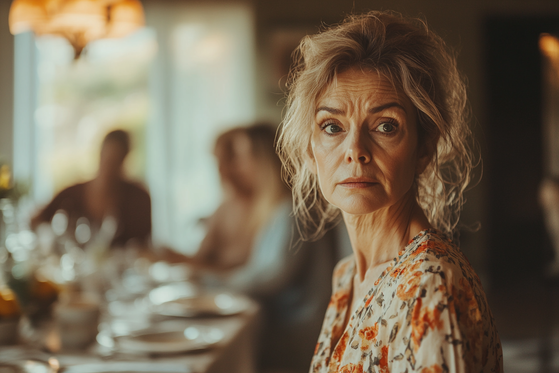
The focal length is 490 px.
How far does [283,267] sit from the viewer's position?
247 cm

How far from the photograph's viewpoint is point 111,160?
3.66 meters

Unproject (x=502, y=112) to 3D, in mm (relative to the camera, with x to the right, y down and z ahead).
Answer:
(1671, -557, 3645)

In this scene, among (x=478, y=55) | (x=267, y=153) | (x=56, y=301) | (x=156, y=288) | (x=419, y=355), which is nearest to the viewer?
(x=419, y=355)

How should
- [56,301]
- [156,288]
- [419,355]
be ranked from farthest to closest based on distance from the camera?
1. [156,288]
2. [56,301]
3. [419,355]

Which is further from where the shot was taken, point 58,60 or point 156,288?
point 58,60

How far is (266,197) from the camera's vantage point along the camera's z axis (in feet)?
10.0

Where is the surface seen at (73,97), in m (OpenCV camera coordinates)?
(-1.61, -0.69, 3.79)

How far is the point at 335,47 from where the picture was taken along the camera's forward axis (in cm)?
62

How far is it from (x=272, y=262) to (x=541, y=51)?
2645 mm

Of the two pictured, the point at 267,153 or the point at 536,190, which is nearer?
the point at 267,153

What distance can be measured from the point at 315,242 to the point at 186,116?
170 cm

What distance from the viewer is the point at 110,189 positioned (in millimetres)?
3672

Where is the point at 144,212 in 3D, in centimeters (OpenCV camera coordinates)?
(-103, 20, 373)

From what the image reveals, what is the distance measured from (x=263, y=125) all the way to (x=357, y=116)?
118 inches

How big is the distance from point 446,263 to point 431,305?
0.05 metres

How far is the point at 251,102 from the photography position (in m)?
3.69

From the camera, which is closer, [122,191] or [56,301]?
[56,301]

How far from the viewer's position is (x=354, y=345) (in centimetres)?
56

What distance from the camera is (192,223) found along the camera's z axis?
12.4ft

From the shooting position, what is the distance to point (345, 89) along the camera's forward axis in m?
0.61

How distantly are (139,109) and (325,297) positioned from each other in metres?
2.15

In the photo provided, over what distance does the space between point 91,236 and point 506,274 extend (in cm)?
297
